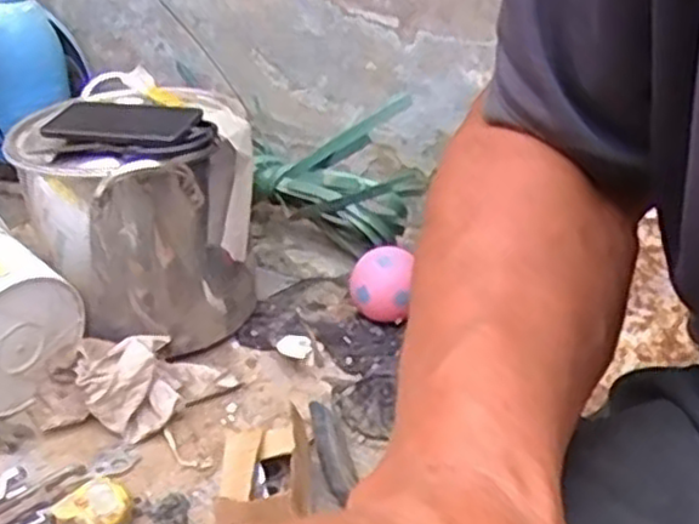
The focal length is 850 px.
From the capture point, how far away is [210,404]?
92.9 cm

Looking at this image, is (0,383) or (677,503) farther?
(0,383)

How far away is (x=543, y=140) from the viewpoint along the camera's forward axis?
0.31 m

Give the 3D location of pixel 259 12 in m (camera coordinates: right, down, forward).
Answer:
(-0.126, -0.344, 1.197)

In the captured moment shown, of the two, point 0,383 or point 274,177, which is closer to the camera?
point 0,383

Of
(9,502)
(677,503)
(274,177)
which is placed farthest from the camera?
(274,177)

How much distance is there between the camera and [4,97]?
1.29 metres

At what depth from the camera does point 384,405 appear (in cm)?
90.6

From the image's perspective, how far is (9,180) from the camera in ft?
4.48

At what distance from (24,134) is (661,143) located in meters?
0.81

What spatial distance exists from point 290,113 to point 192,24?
0.20 metres

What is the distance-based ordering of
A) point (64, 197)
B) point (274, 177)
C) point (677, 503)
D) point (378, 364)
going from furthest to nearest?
point (274, 177) → point (378, 364) → point (64, 197) → point (677, 503)

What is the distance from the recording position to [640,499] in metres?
0.27

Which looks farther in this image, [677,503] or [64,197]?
[64,197]

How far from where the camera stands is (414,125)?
1.16 m

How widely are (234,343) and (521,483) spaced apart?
0.86m

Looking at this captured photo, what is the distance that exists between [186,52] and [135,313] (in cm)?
48.6

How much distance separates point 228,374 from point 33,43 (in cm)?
64.4

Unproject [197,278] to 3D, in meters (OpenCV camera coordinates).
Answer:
(-0.194, 0.021, 1.076)

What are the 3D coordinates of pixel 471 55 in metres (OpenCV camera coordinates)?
(0.149, -0.254, 1.078)

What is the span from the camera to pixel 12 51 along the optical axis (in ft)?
4.11

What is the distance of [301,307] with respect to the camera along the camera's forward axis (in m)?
1.10

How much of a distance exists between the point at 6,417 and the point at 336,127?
0.60 m
